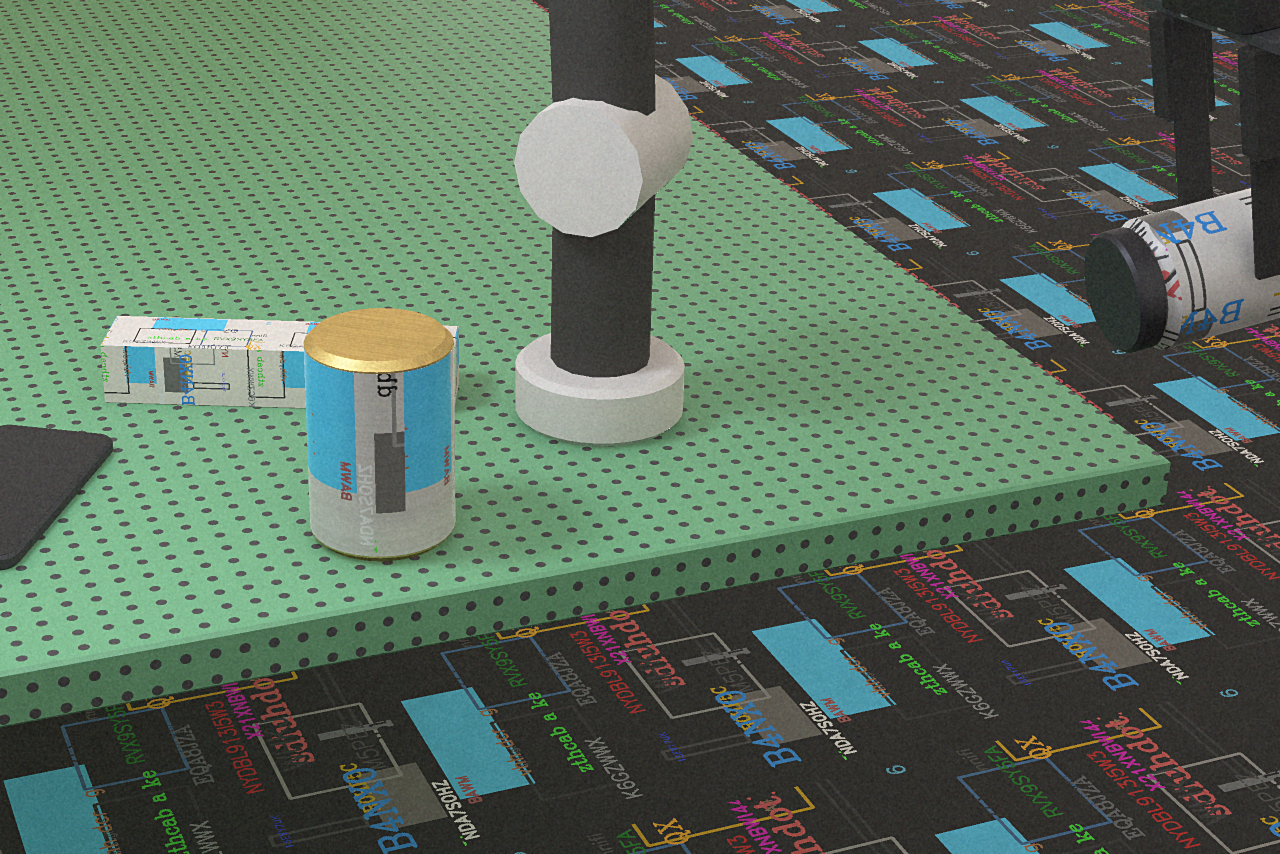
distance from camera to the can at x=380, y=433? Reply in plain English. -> The can at x=380, y=433 sits about 3.7 ft away.
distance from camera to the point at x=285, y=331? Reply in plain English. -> The point at x=285, y=331 sits about 4.3 ft away.
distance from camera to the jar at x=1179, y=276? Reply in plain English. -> The jar at x=1179, y=276 sits about 3.6 ft away.
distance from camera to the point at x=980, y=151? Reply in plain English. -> The point at x=980, y=151 sits about 12.6 ft away.
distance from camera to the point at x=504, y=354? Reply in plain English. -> The point at x=504, y=354 sits about 4.6 ft away.
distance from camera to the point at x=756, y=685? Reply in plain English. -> The point at x=756, y=685 sits about 7.6 ft away.
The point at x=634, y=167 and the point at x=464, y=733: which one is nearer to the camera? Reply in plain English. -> It's the point at x=634, y=167.
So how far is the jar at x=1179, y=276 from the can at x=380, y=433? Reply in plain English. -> Estimated: 1.3 ft.
